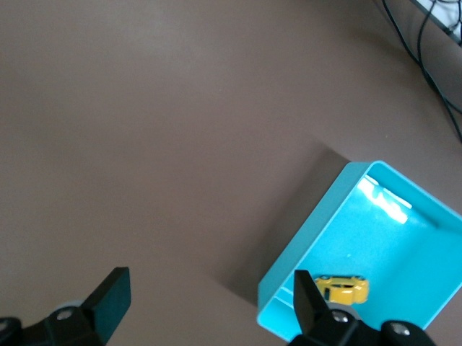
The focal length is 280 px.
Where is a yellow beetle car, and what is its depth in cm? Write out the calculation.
Location: (342, 290)
Endpoints: (341, 277), (341, 303)
Apparent size = 303 − 277 = 26 px
Real size ≈ 4.7 cm
Distance = focal length × real size ÷ apparent size = 280 × 4.7 ÷ 26 = 50.6 cm
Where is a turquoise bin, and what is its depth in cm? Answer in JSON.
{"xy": [376, 227], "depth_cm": 52.9}
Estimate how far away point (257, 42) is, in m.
0.483
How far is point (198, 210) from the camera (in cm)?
52.2
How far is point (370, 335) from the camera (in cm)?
10.0
